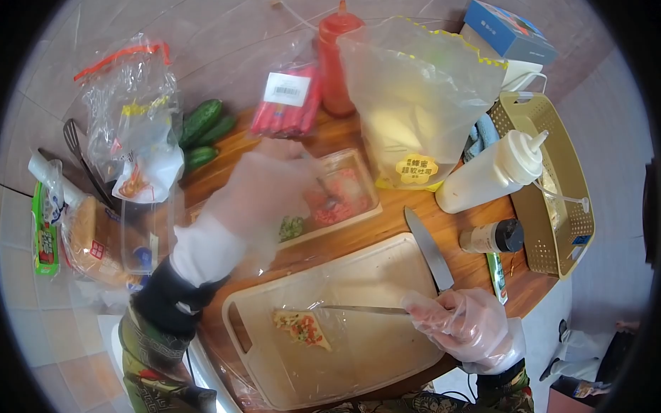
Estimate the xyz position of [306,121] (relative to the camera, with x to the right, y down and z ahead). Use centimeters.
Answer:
(-3.7, -13.3, 32.3)

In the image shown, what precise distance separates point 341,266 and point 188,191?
292 mm

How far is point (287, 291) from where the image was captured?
0.978 ft

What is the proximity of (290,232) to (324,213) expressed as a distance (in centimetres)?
5.3

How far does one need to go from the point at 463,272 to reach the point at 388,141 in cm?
24.4

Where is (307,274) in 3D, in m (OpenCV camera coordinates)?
(-0.033, 0.098, 0.304)

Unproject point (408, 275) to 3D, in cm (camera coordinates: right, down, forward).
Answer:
(11.7, 10.2, 29.9)

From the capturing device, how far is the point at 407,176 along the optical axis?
27.7cm

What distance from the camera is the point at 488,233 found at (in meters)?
0.232

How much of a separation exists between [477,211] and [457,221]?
4.7cm

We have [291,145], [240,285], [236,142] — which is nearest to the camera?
[291,145]

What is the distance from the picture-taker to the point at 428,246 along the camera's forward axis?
308 millimetres

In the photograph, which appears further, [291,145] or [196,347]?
[196,347]

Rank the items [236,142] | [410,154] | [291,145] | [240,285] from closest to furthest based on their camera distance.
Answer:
[291,145] → [410,154] → [240,285] → [236,142]

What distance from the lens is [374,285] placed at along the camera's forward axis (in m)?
0.299

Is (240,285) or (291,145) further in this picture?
(240,285)

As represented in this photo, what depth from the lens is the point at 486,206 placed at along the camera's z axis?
1.057ft

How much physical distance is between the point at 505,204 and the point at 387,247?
0.259 m

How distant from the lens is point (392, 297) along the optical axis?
0.292m

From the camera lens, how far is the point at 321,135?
36.7 cm

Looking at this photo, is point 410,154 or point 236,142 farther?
point 236,142

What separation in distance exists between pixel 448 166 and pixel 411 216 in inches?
3.81

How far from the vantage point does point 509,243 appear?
193 millimetres
